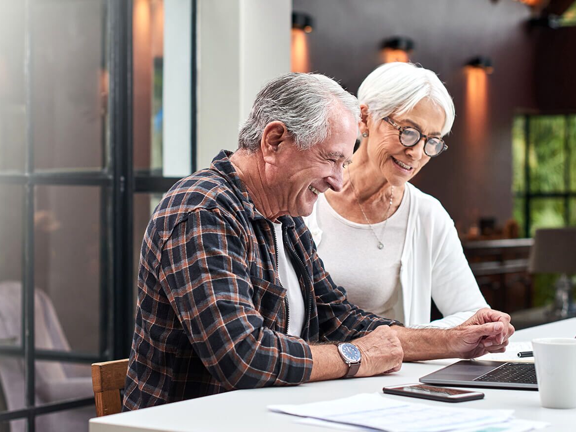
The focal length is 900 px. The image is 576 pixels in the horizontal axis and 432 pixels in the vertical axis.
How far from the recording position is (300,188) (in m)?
1.71

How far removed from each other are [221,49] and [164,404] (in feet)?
7.93

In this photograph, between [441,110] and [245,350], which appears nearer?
[245,350]

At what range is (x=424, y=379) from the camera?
155 cm

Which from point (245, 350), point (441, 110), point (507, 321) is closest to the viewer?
point (245, 350)

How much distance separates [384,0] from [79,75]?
4.42m

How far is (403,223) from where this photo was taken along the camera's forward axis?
238 cm

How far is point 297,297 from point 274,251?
0.16 metres

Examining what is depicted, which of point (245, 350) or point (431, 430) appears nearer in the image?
point (431, 430)

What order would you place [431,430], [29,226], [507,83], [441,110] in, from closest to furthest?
[431,430]
[441,110]
[29,226]
[507,83]

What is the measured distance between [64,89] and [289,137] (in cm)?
295

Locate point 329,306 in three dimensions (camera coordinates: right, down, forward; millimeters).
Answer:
(90, 195, 1933)

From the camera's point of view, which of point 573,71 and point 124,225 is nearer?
point 124,225

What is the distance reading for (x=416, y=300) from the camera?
2343 millimetres

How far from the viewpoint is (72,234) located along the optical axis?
4.00 metres

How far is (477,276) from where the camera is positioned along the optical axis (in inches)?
331

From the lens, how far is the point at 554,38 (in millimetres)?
11729

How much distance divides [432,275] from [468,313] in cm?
17

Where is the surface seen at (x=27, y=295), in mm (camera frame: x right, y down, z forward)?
(-937, 286, 3241)

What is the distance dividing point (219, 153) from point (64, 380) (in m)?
2.05

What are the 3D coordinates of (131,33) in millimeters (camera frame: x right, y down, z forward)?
(-625, -733, 3601)

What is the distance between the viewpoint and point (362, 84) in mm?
2364

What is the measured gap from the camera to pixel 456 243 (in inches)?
95.0
